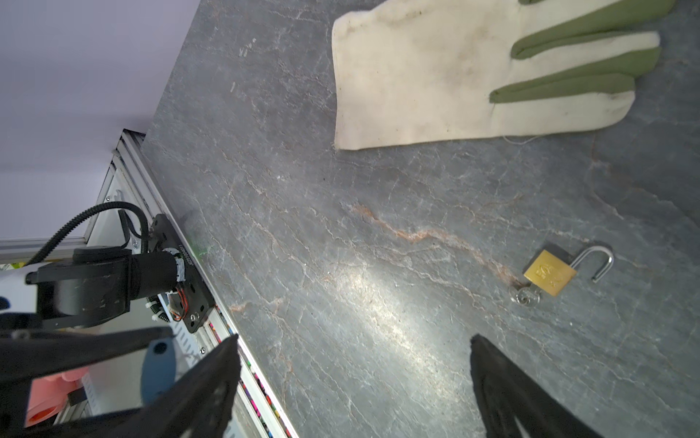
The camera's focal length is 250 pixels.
small brass padlock pixel: <549, 273>
